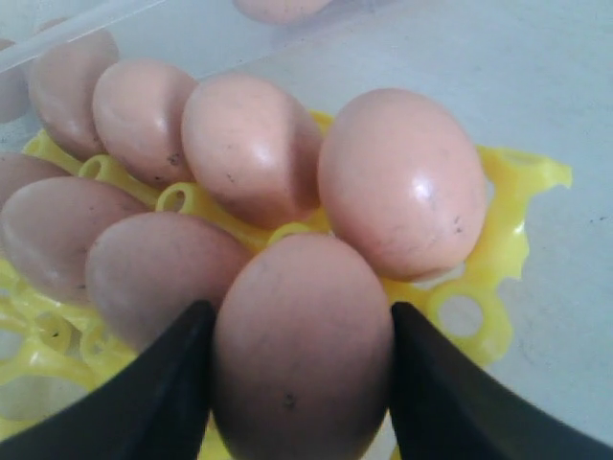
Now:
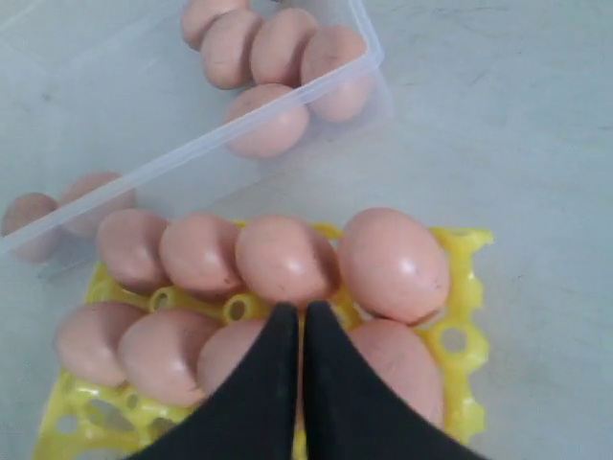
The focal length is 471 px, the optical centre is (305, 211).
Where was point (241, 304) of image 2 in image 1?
[182, 195]
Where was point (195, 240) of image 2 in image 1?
[138, 93]
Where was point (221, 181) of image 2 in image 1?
[213, 46]
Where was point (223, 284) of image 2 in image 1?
[166, 164]
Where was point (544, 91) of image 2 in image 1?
out of view
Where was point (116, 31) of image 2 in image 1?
out of view
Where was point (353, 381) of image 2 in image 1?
on the gripper
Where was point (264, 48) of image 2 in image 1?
out of view
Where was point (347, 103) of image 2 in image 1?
out of view
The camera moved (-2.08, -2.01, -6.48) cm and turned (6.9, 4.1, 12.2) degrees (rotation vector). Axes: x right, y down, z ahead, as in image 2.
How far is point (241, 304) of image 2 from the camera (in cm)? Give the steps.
In image 1: (182, 195)
Lens distortion: small
Without the rotation = (182, 195) rotated by (-6.9, -4.1, -12.2) degrees = (150, 283)
Shift in x = 150 - 241 = -91 px
Pixels from centre = 150 - 305 = -155 px
Depth = (focal length * move right - pixels from centre * move ahead) / shift = (471 * (-2.08) - (-155) * (-6.48)) / (-91) = (-979.68 - 1004.4) / (-91) = -1984.08 / (-91) = 21.8 cm
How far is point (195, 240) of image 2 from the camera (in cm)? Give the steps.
In image 1: (138, 93)
Lens distortion: small
Without the rotation = (138, 93) rotated by (-6.9, -4.1, -12.2) degrees = (87, 190)
Shift in x = 87 - 195 = -108 px
Pixels from centre = 87 - 305 = -218 px
Depth = (focal length * move right - pixels from centre * move ahead) / shift = (471 * (-2.08) - (-218) * (-6.48)) / (-108) = (-979.68 - 1412.64) / (-108) = -2392.32 / (-108) = 22.2 cm
